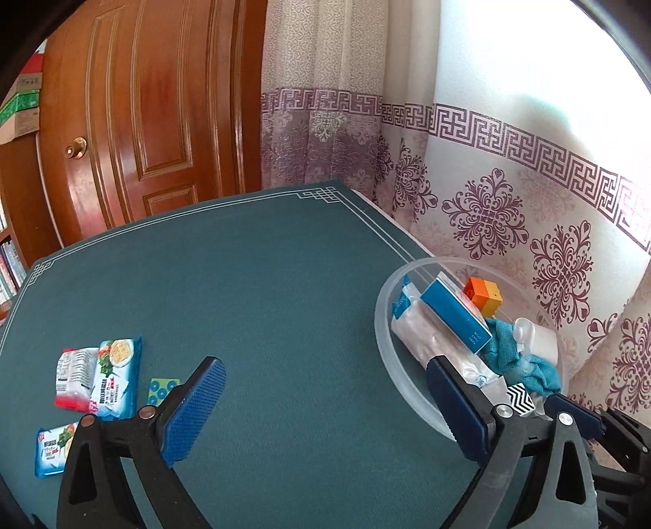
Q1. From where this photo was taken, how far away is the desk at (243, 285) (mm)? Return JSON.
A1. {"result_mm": 272}

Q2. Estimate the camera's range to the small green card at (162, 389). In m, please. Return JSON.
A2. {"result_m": 0.156}

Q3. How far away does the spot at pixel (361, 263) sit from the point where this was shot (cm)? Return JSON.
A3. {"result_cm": 31.6}

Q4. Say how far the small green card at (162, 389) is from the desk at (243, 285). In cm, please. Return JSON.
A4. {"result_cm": 14.8}

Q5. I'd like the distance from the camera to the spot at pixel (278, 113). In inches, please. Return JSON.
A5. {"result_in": 15.0}

